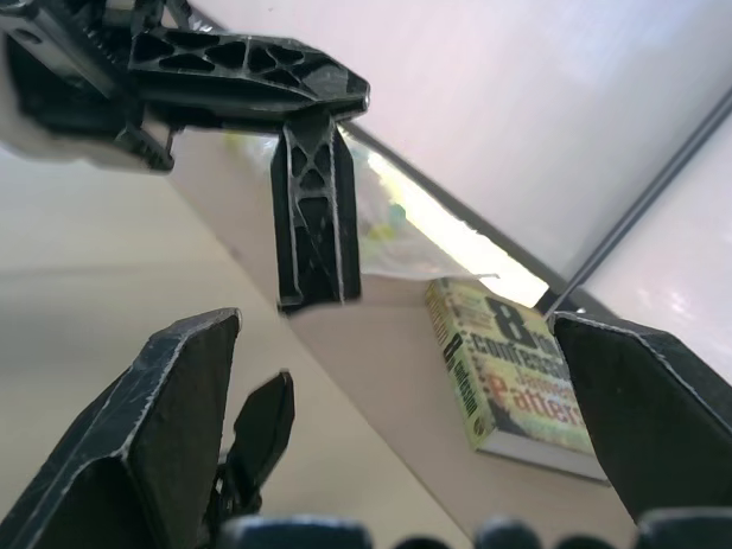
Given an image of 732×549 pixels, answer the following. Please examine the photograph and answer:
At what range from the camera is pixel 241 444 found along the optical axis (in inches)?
7.46

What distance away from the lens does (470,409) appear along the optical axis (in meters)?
0.420

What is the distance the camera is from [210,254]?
45.2 cm

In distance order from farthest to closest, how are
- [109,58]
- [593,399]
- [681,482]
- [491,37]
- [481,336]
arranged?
[491,37] > [481,336] > [109,58] > [593,399] > [681,482]

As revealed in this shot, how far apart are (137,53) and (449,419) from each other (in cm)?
36.8

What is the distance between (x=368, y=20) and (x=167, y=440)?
1098 mm

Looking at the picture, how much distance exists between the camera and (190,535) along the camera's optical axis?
7.1 cm

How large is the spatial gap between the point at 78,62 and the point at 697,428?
16.5 centimetres

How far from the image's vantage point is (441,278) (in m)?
0.547

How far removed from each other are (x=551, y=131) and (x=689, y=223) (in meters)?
0.269

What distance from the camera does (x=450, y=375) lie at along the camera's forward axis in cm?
46.8

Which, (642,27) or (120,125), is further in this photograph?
(642,27)

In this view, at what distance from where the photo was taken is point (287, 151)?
0.453 feet

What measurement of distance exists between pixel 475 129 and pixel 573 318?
86.3cm

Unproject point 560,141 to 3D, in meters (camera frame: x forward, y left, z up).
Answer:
(0.815, -0.342, 0.233)

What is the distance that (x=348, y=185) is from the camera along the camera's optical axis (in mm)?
142

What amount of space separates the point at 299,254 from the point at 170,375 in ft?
0.254

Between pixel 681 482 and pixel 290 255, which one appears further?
pixel 290 255

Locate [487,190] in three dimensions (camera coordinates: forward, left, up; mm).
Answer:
(880, -229, 158)

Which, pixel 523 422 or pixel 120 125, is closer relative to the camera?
pixel 120 125

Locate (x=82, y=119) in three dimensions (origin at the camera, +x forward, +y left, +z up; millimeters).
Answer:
(149, 91, 50)

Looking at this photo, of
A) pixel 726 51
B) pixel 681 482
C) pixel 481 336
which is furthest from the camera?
pixel 726 51

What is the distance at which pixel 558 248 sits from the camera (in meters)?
0.826
